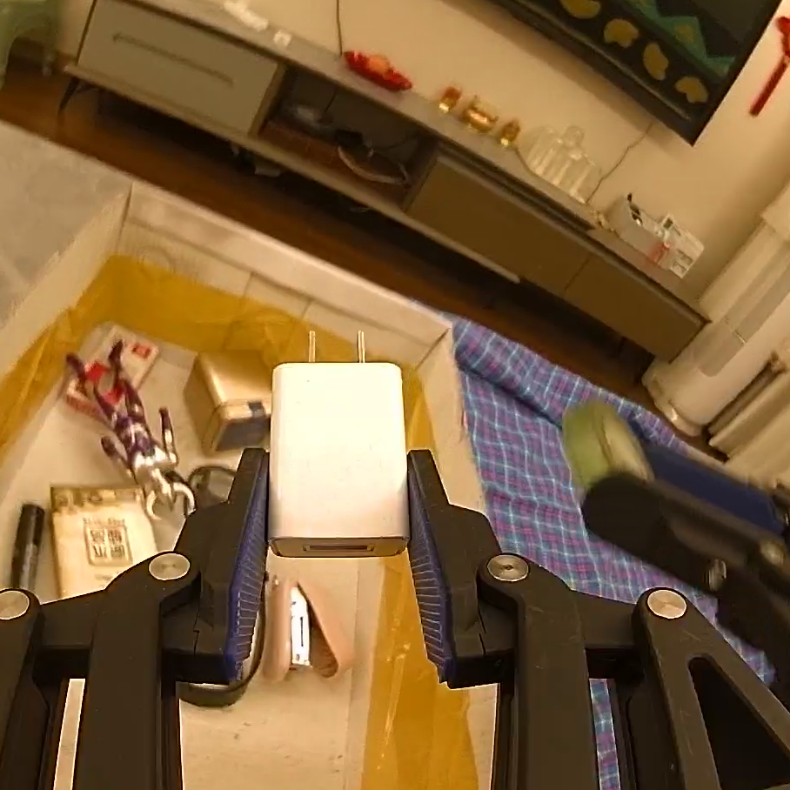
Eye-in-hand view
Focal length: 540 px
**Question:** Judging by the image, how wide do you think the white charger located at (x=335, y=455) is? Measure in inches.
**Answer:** 1.2 inches

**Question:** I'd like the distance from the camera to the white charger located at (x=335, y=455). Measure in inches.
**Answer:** 4.4 inches

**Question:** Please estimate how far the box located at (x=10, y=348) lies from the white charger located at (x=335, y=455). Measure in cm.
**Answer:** 17.0 centimetres

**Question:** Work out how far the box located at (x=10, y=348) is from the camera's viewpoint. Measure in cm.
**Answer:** 20.6 centimetres

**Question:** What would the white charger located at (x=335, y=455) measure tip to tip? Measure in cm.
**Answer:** 4.3 centimetres

